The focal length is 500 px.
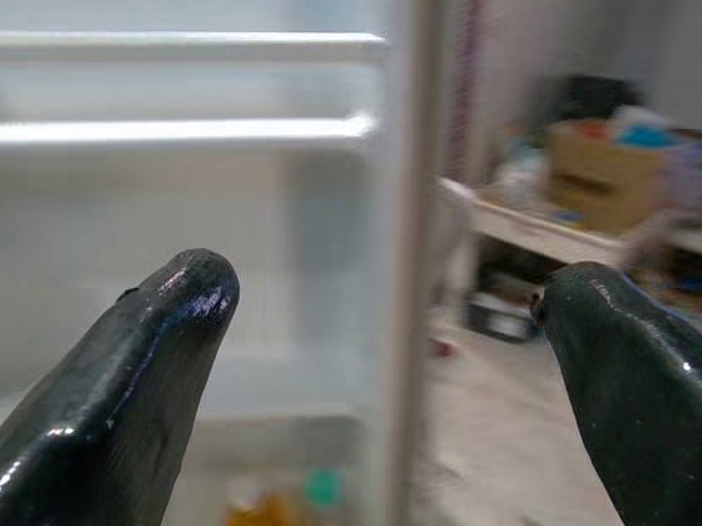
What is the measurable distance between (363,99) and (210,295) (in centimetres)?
20.6

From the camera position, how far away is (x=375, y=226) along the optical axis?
326 mm

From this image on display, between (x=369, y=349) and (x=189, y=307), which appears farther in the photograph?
(x=369, y=349)

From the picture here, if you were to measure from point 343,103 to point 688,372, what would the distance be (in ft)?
0.781

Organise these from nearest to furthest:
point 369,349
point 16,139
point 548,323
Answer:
point 548,323 < point 16,139 < point 369,349

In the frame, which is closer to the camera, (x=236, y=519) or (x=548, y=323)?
(x=548, y=323)

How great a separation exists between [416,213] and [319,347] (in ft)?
0.530

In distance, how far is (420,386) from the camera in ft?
1.178

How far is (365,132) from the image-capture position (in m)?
0.282

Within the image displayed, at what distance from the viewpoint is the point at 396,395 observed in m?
0.358

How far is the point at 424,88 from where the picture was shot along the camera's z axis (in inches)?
10.26

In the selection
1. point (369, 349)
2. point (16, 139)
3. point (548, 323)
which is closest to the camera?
point (548, 323)

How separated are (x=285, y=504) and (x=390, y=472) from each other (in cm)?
14.3

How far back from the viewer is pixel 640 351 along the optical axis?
0.072 m

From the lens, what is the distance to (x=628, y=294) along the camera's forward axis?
83mm

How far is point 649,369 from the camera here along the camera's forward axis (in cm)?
6.9

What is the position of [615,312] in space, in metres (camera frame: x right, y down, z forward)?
(0.042, 0.008, 0.080)

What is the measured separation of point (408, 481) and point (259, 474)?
0.148 m

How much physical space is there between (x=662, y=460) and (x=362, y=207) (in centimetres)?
28.0

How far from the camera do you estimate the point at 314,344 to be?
16.05 inches

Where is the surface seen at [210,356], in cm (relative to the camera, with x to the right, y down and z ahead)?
(-2.6, 1.8, 9.2)

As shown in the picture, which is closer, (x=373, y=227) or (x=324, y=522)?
(x=373, y=227)

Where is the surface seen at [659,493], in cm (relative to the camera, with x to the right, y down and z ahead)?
(4.1, 3.1, 6.6)
